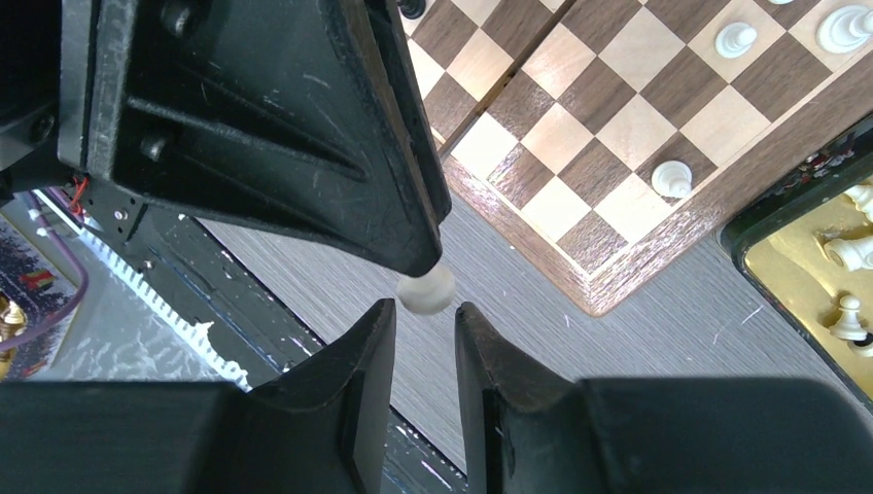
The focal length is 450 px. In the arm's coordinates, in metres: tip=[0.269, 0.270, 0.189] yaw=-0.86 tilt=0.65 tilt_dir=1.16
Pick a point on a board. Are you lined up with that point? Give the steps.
Board: pixel (623, 98)
Going straight down, the gripper lands at: (422, 305)
Offset right in the image ≈ 0.067 m
Offset up in the image ≈ 0.072 m
Image right, in the arm's axes = (cos(yaw), sin(yaw)) = (cos(-0.86), sin(-0.86)) = (0.652, -0.758)
Image up, in the arm's axes = (-sin(yaw), cos(yaw)) = (0.758, 0.652)
Move = offset right · image right + offset up · image up = 0.067 · (0.652, -0.758) + 0.072 · (0.758, 0.652) = (0.098, -0.004) m
Goal = tip + move = (0.269, 0.270) + (0.098, -0.004) = (0.367, 0.266) m
Length of the move = √(0.098² + (-0.004)²) = 0.098 m
Lined up (within 0.02 m)? 0.098 ≥ 0.02, so no
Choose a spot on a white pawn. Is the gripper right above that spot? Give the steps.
White pawn: pixel (846, 329)
Going straight down, the gripper lands at: (422, 305)
Offset right in the image ≈ 0.202 m
Offset up in the image ≈ -0.054 m
Image right, in the arm's axes = (cos(yaw), sin(yaw)) = (cos(-0.86), sin(-0.86)) = (0.652, -0.758)
Image up, in the arm's axes = (-sin(yaw), cos(yaw)) = (0.758, 0.652)
Move = offset right · image right + offset up · image up = 0.202 · (0.652, -0.758) + (-0.054) · (0.758, 0.652) = (0.091, -0.188) m
Goal = tip + move = (0.269, 0.270) + (0.091, -0.188) = (0.360, 0.082) m
Length of the move = √(0.091² + (-0.188)²) = 0.209 m
Lined up (within 0.02 m)? 0.209 ≥ 0.02, so no
